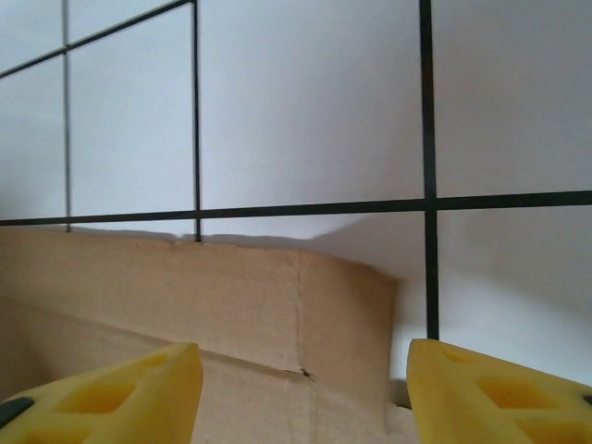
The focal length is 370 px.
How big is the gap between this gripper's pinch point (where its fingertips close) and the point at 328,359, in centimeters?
4.6

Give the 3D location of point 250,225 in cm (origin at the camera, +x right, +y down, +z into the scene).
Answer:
(-1.9, 0.0, 15.2)

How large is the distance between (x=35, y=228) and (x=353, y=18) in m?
0.22

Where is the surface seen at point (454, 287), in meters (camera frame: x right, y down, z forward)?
(0.051, 0.020, 0.116)

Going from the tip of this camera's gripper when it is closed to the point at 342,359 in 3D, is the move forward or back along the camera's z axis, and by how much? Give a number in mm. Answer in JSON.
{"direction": "forward", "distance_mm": 40}

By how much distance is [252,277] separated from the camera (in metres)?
0.15

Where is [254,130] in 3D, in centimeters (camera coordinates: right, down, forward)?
(-1.7, -3.9, 15.1)

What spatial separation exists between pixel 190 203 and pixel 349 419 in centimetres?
11.1

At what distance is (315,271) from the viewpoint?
0.452 feet

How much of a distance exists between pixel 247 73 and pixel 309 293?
9.4 centimetres

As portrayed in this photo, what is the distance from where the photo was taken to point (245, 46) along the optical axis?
15.3 cm

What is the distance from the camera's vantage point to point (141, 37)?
0.597 ft

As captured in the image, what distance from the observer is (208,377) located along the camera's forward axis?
16.2cm

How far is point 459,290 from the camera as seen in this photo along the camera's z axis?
115mm

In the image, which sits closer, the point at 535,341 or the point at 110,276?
the point at 535,341

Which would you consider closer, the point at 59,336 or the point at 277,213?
the point at 277,213

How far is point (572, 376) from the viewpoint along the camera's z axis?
4.01 inches

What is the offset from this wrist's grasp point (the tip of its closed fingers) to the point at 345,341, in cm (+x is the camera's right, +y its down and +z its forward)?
(1.6, 0.8, 3.9)

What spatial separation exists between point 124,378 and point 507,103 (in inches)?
4.88

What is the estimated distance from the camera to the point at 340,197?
133 mm

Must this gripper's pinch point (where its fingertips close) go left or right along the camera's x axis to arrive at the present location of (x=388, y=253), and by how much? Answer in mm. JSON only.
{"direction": "right", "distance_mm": 30}

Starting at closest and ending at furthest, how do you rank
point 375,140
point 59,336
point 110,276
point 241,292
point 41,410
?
point 41,410 < point 375,140 < point 241,292 < point 110,276 < point 59,336

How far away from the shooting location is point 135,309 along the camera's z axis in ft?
0.60

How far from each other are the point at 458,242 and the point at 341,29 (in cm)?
8.7

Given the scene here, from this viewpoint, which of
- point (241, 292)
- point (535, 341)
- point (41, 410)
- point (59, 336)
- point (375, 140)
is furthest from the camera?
point (59, 336)

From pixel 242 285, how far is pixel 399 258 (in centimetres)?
6.6

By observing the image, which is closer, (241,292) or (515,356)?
(515,356)
